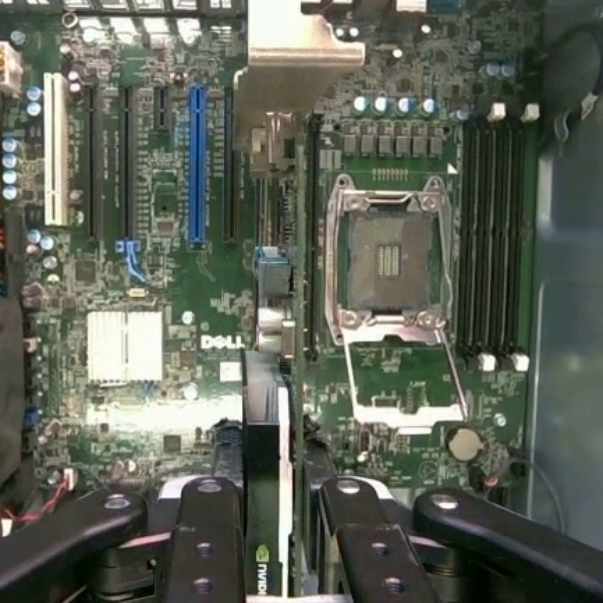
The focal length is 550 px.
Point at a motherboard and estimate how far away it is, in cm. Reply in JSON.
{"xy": [396, 213], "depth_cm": 33.0}
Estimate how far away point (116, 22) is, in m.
0.320
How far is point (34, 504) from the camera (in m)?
0.332
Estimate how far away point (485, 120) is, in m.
0.325
